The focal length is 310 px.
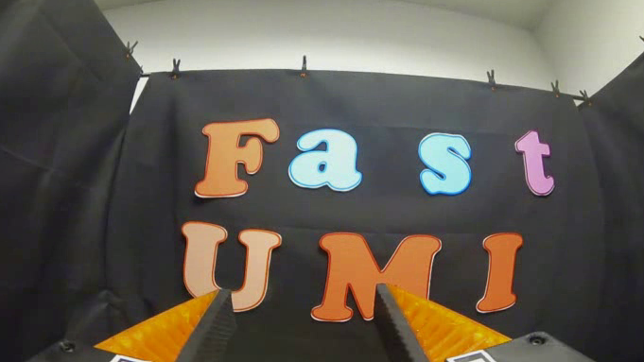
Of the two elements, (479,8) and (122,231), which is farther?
(479,8)

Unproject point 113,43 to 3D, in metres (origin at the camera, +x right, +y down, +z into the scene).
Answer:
(-0.731, -0.533, 0.770)

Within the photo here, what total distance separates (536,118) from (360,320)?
99.7 centimetres

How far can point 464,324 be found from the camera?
0.10 meters

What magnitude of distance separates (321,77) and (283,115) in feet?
0.71

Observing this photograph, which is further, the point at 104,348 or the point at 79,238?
the point at 79,238

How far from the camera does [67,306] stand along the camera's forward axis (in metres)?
0.55

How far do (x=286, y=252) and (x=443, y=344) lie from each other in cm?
73.9

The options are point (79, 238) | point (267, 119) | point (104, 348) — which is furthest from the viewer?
point (267, 119)

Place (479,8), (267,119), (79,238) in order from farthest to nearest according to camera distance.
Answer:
1. (479,8)
2. (267,119)
3. (79,238)

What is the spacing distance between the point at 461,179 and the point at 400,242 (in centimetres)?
28.3

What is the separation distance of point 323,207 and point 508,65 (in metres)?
2.00

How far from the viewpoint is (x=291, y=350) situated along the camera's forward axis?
72.9cm

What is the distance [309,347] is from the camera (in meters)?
0.73

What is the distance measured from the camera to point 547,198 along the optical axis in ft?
2.68

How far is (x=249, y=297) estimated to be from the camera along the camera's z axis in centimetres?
77.0

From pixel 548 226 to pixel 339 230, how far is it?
0.70 m

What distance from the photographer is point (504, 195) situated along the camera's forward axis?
826 mm

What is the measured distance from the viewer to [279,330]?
29.35 inches

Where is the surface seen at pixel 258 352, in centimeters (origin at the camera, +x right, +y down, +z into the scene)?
(-16.4, 56.3, 72.5)

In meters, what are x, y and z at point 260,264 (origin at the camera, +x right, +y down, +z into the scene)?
(-0.163, 0.263, 0.792)

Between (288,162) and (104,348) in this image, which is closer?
(104,348)

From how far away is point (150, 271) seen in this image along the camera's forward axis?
2.595 feet
